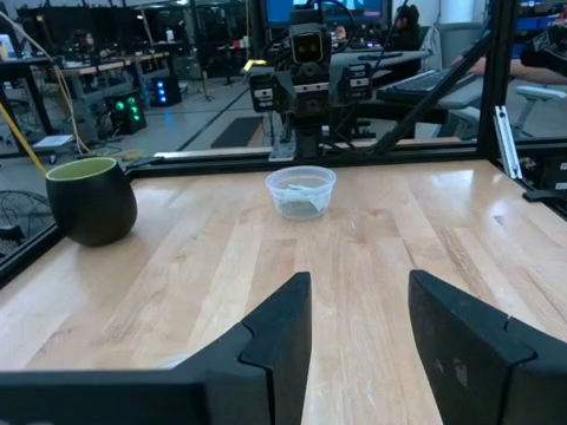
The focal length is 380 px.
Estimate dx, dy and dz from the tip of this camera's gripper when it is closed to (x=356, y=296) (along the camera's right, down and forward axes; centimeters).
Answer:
(5.6, 6.9, 29.0)

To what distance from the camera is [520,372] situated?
0.172 feet

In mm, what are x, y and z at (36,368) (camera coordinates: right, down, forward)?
(-220, 140, 361)

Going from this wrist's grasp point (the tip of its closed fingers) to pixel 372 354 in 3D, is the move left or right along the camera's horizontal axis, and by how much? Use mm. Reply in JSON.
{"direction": "right", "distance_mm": 56}

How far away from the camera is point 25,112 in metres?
4.131

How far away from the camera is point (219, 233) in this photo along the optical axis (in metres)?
0.561

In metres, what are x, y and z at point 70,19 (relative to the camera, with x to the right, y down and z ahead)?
(-2.178, -1.986, 4.157)

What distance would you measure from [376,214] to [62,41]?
457.0cm

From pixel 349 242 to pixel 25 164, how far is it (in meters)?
4.212

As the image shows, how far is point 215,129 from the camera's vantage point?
4.221 meters

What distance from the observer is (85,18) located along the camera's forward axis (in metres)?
4.304

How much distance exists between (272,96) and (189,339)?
1.232 ft

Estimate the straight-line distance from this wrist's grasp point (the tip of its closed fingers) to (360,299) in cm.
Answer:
29.9

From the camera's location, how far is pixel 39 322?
0.421m

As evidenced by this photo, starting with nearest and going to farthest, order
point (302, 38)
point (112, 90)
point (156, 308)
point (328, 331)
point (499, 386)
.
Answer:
point (499, 386) < point (328, 331) < point (156, 308) < point (302, 38) < point (112, 90)

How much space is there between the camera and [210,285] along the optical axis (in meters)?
0.447

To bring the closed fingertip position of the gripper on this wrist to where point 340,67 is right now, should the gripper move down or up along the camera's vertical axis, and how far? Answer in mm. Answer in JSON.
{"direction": "up", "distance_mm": 234}

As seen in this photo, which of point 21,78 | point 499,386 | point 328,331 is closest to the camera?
point 499,386

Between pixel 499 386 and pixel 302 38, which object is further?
pixel 302 38

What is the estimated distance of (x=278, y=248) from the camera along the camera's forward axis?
1.656 ft

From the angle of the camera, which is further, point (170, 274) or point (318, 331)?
point (170, 274)

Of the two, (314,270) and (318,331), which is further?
(314,270)

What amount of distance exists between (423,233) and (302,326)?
1.484ft

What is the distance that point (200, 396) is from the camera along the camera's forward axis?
0.118 ft

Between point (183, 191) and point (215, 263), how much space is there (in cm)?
27.2

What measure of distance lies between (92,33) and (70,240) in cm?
464.0

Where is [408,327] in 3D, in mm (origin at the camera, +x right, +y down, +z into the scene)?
(117, 108, 347)
